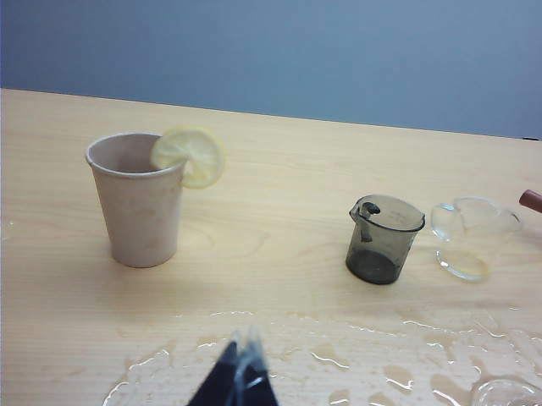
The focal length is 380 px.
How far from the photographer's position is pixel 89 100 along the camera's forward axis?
66.5 centimetres

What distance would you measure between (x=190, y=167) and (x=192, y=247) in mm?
90

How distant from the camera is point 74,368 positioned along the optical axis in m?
0.24

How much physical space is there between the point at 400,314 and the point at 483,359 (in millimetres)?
65

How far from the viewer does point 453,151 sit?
0.67m

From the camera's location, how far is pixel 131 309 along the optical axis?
0.28 meters

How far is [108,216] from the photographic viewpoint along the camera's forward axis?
0.29m

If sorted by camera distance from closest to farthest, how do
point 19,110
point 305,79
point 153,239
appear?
point 153,239 → point 19,110 → point 305,79

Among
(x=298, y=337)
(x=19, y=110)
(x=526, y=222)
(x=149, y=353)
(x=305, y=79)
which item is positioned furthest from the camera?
(x=305, y=79)

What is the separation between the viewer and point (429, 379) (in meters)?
0.26

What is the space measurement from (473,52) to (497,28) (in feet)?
0.17

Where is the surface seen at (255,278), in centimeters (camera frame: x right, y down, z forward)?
(-2.0, 6.4, 32.8)

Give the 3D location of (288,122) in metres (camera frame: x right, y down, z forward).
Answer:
(0.018, -0.149, 0.698)

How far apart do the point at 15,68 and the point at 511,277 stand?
2.579 ft

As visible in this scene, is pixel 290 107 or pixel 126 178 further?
pixel 290 107

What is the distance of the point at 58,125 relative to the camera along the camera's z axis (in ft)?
1.83

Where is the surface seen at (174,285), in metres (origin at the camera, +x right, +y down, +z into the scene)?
(-0.083, 0.066, 0.309)

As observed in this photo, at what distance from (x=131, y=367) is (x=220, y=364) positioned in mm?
55

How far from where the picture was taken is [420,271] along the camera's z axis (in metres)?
0.36

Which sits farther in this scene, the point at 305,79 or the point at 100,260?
the point at 305,79

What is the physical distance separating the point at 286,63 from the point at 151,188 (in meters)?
0.47

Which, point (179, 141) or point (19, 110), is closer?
point (179, 141)

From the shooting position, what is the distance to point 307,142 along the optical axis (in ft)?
2.04
